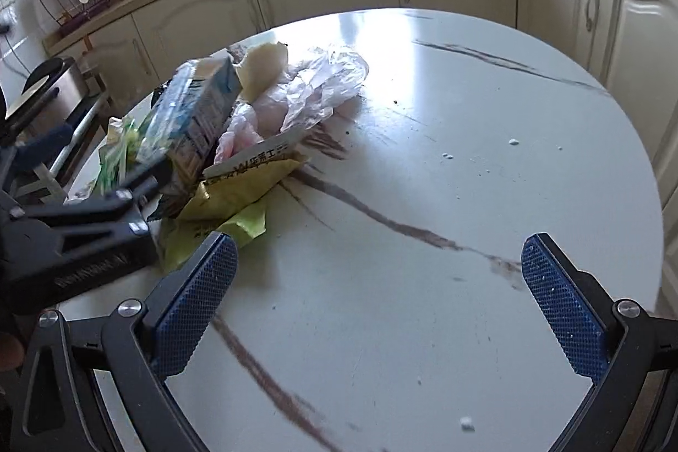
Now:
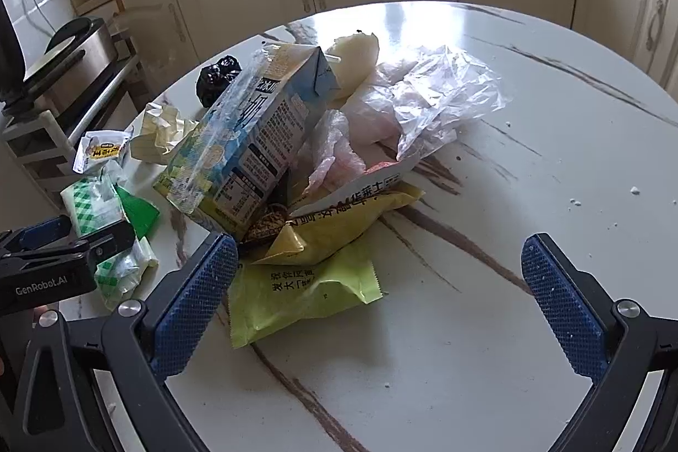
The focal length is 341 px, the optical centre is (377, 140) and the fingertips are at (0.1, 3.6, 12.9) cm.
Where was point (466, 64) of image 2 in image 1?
[340, 54]
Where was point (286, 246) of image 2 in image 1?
[198, 199]
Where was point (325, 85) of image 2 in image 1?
[234, 82]
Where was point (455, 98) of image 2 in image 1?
[331, 82]
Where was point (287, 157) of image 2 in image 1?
[210, 140]
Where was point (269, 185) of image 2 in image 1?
[196, 164]
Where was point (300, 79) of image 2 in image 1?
[217, 78]
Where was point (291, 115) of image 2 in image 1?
[212, 107]
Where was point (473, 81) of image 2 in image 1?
[345, 67]
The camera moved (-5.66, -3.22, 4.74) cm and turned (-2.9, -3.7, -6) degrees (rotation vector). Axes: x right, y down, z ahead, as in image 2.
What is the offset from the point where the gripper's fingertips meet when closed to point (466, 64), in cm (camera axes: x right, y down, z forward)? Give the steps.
Match in image 1: (340, 54)
Lens distortion: small
With the camera's turn undone = (340, 54) rotated by (2.9, 3.7, 6) degrees = (372, 34)
Parallax in x = 372 − 466 = -94 px
Pixels from centre = 372 − 377 = -5 px
Depth = (focal length × move right − pixels from centre × move ahead) ÷ parallax = (341 × (-5.66) − (-5) × 4.74) ÷ (-94) = (-1930.06 − (-23.7)) ÷ (-94) = -1906.36 ÷ (-94) = 20.3 cm
Right of the camera ≈ 5.5 cm
Down from the camera ≈ -4.7 cm
From the fingertips = (right, down, depth) − fingertips = (5.5, -4.7, 20.3) − (0.1, 3.6, 12.9) = (5.4, -8.3, 7.4) cm
Would closing now pinch that exact spot? no
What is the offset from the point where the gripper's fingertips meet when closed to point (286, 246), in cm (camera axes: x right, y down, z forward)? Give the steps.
Match in image 1: (198, 199)
Lens distortion: large, but it has little effect on this depth
With the camera's turn undone = (198, 199) rotated by (2.9, 3.7, 6) degrees = (222, 163)
Parallax in y = 163 − 246 = -83 px
Pixels from centre = 163 − 140 = 23 px
Depth = (focal length × move down − pixels from centre × move ahead) ÷ parallax = (341 × (-3.22) − 23 × 4.74) ÷ (-83) = (-1098.02 − 109.02) ÷ (-83) = -1207.04 ÷ (-83) = 14.5 cm
Right of the camera ≈ -4.1 cm
Down from the camera ≈ 4.8 cm
From the fingertips = (right, down, depth) − fingertips = (-4.1, 4.8, 14.5) − (0.1, 3.6, 12.9) = (-4.2, 1.2, 1.6) cm
Would closing now pinch that exact spot? maybe
